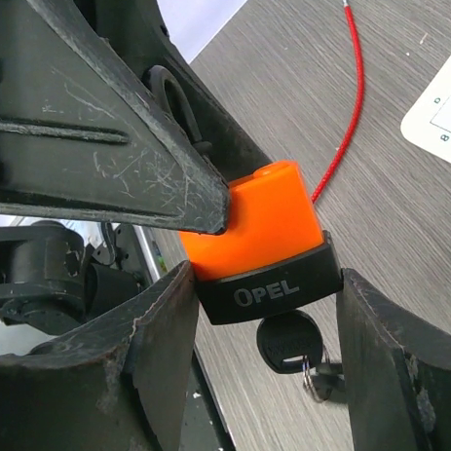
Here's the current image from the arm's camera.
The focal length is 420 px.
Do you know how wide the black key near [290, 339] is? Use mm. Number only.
21

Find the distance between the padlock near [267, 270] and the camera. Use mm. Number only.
127

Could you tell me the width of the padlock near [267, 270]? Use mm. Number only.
41

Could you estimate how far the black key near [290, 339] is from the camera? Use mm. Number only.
136

